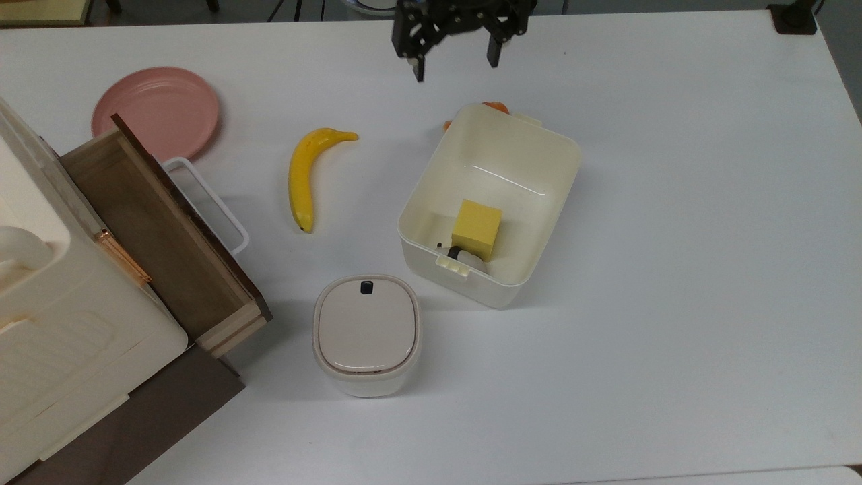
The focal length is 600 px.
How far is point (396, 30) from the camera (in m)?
0.645
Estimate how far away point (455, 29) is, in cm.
64.5
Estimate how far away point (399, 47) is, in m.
0.641
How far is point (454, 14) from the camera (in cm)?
62.2
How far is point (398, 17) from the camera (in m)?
0.629
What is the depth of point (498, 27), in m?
0.655
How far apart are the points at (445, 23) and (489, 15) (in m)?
0.053
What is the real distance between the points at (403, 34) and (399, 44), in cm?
1.4
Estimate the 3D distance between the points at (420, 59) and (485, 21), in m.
0.081
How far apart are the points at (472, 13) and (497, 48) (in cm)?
6.8
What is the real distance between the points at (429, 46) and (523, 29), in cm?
11.2
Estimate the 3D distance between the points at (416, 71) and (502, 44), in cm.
10.5
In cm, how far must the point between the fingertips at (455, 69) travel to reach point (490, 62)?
4.3
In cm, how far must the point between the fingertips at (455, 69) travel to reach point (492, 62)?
4.4
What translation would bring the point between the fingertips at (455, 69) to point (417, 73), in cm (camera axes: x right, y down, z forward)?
-4.5, 1.2, -2.2
